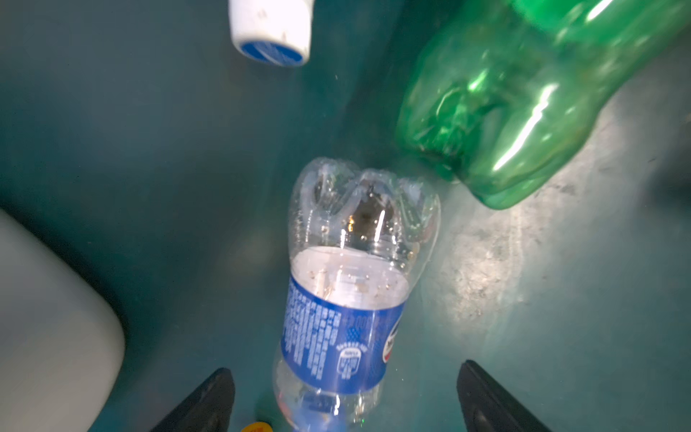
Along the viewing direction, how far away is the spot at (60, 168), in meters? Depth: 0.177 meters.
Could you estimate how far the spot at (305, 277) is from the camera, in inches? Close to 3.7 inches.
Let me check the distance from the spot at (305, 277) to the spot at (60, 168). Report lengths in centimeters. approx 21.8 centimeters
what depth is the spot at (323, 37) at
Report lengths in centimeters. Maybe 12.1 centimeters.
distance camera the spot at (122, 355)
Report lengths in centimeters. Around 19.5 centimeters.
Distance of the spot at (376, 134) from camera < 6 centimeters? Nope
